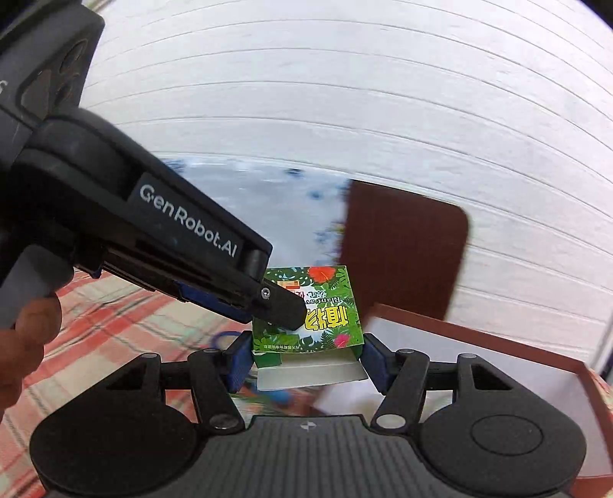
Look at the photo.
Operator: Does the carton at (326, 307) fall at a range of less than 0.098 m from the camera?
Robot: No.
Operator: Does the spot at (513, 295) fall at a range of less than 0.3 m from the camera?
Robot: No.
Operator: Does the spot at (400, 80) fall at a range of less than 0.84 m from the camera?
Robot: Yes.
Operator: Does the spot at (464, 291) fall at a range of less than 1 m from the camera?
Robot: Yes.
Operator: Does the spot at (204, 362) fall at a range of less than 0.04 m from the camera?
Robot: No.
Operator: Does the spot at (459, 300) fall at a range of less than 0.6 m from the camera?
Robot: Yes.
